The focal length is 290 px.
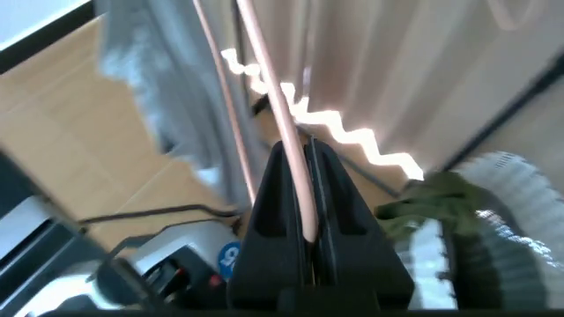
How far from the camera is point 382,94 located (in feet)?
3.181

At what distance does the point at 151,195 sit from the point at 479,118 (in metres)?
1.141

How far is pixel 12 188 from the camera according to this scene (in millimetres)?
381

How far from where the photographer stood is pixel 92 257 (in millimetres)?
391

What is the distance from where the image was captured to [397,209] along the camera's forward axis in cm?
66.4

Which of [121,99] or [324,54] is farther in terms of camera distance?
[121,99]

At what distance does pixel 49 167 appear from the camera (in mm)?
1168

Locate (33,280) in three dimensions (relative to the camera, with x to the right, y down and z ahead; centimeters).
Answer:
(-31.2, 15.5, 35.9)

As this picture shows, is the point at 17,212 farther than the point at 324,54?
No

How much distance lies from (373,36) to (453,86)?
0.864ft

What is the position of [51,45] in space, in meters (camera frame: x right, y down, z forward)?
(-1.158, -0.571, 1.443)

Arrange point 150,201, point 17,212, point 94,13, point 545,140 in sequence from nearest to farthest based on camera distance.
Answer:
point 17,212, point 545,140, point 150,201, point 94,13

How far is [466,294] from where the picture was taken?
87.3cm

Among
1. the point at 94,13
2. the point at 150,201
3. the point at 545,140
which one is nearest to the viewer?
the point at 545,140

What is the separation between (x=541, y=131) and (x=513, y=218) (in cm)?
24.8

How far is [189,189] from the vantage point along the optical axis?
110.8cm

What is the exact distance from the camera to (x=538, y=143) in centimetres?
79.3

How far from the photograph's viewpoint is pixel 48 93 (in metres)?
1.321

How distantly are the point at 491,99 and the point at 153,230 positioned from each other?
1151 mm

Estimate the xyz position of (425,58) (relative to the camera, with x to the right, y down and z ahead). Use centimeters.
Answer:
(39.7, -27.3, 78.4)

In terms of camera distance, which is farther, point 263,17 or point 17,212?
point 263,17

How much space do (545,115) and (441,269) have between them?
511mm

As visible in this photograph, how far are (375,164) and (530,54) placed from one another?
0.597 meters
